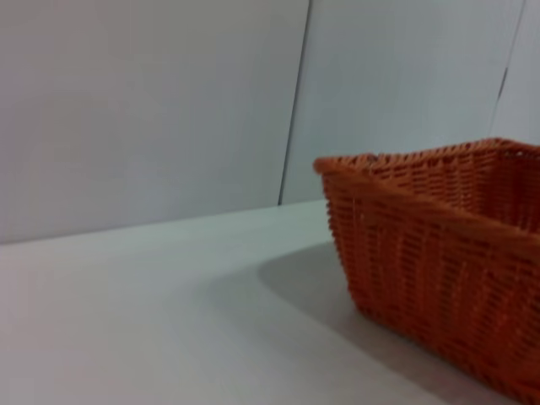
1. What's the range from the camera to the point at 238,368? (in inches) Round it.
It's roughly 14 in from the lens.
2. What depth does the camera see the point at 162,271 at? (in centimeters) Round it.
Roughly 46 cm.
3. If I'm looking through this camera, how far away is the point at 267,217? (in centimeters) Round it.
I'd say 63 cm.
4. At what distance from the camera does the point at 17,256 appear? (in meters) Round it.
Depth: 0.46 m.
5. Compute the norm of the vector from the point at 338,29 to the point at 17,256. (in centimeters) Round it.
About 43 cm apart.
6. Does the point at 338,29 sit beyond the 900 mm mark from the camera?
No
